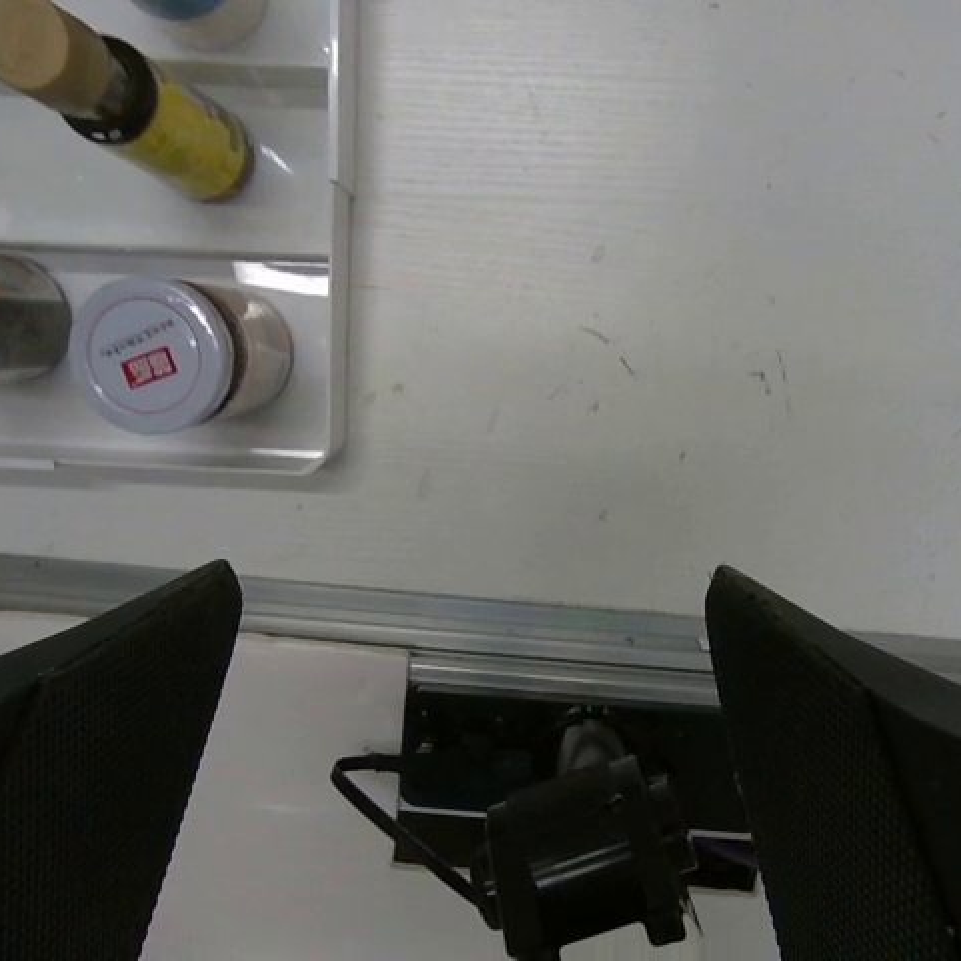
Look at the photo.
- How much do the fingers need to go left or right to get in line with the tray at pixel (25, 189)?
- Left: 230 millimetres
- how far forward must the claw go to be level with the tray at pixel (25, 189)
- 272 millimetres
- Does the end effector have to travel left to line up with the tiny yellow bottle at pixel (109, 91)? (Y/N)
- Y
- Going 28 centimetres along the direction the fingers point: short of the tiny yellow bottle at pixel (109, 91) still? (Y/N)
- N
